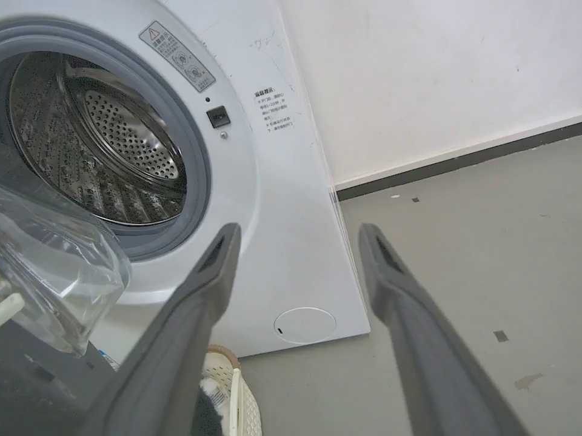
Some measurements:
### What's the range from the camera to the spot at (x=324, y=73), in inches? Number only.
30

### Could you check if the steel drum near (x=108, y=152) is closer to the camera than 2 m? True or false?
True.

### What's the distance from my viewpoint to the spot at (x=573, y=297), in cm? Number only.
50

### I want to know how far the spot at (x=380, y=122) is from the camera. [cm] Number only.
83

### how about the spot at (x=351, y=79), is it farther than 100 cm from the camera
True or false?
False.

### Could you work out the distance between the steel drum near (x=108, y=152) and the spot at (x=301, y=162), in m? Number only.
0.62

